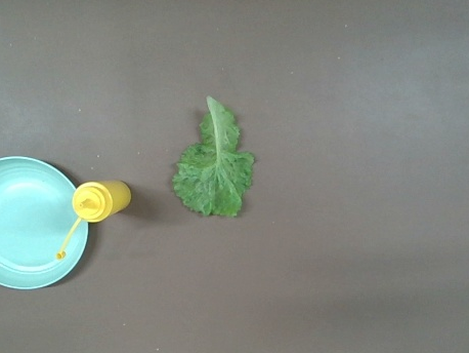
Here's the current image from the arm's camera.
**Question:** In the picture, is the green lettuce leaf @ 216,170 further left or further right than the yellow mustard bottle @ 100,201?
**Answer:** right

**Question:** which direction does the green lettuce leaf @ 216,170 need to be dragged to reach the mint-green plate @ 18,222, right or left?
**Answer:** left

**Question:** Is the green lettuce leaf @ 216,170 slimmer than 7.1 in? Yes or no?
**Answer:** yes

